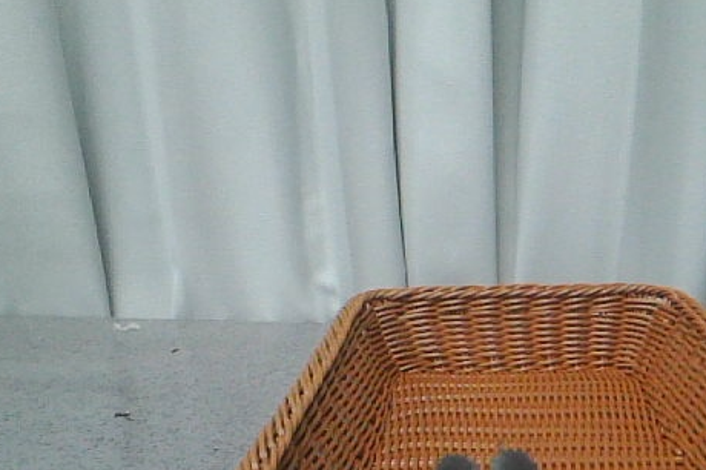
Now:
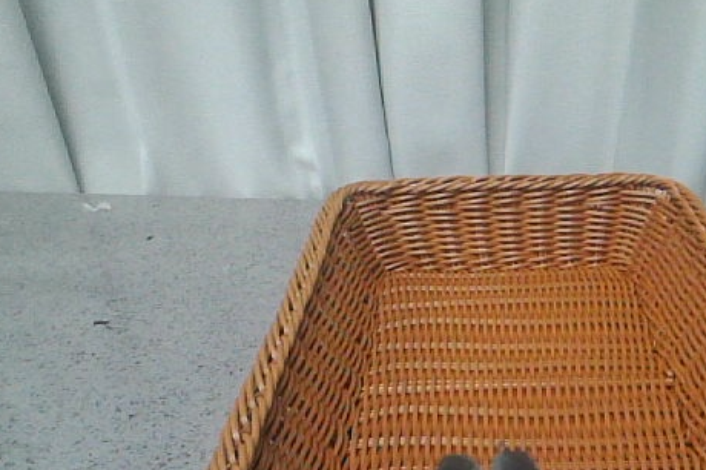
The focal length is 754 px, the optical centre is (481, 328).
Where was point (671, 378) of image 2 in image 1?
[680, 456]
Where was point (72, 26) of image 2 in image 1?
[126, 167]
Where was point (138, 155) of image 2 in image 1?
[172, 282]
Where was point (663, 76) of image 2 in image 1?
[659, 208]
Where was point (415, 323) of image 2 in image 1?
[427, 412]
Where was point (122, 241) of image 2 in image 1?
[148, 353]
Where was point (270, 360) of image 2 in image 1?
[290, 412]
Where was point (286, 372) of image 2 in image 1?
[303, 425]
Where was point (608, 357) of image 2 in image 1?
[617, 439]
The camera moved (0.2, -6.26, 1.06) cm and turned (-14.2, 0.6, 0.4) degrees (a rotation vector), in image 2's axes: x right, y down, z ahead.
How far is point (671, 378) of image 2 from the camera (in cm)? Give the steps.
Same point in image 1: (680, 456)
Lens distortion: small
Corrected for the turn = (680, 456) rotated by (14.2, -0.6, -0.4) degrees = (670, 266)
Shift in y = 266 − 378 = -112 px
Pixels from centre = 266 − 328 = -62 px
Depth = (focal length × move down − pixels from centre × move ahead) / shift = (754 × (-6.26) − (-62) × 1.06) / (-112) = (-4720.04 − (-65.72)) / (-112) = -4654.32 / (-112) = 41.6 cm
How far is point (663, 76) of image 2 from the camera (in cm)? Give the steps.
Same point in image 1: (659, 208)
Lens distortion: small
Corrected for the turn = (659, 208) rotated by (14.2, -0.6, -0.4) degrees = (662, 3)
Shift in y = 3 − 76 = -73 px
Pixels from centre = 3 − 328 = -325 px
Depth = (focal length × move down − pixels from centre × move ahead) / shift = (754 × (-6.26) − (-325) × 1.06) / (-73) = (-4720.04 − (-344.5)) / (-73) = -4375.54 / (-73) = 59.9 cm
